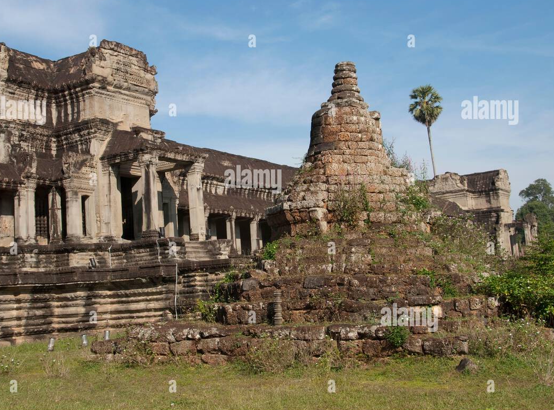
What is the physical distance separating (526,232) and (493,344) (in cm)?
4666

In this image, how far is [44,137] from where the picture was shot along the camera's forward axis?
28444 millimetres

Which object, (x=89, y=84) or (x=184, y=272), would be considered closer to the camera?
(x=184, y=272)

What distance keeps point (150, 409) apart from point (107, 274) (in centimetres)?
1244

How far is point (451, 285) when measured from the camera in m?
12.7

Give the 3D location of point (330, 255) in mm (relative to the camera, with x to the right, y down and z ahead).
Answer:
(974, 922, 13104)

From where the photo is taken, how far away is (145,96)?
31285 millimetres

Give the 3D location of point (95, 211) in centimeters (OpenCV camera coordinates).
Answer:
(-715, 24, 2779)

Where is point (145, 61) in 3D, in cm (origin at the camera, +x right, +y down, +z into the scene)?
(-595, -649, 3194)

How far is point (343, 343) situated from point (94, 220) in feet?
61.1

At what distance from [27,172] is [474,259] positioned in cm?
1719

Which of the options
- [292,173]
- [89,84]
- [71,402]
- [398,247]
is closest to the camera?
[71,402]

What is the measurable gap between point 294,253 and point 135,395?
4.71m

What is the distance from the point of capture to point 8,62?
2808cm

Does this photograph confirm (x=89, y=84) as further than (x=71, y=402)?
Yes

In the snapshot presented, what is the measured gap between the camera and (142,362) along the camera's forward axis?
11.9m

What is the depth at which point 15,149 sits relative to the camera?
2646 cm

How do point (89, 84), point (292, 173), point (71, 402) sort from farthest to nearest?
point (292, 173), point (89, 84), point (71, 402)

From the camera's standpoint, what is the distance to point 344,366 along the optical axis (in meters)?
10.8

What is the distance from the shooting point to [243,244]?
43.5m

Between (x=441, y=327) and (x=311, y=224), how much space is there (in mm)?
3429

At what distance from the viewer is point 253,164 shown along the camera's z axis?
44.3 meters

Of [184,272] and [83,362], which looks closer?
[83,362]
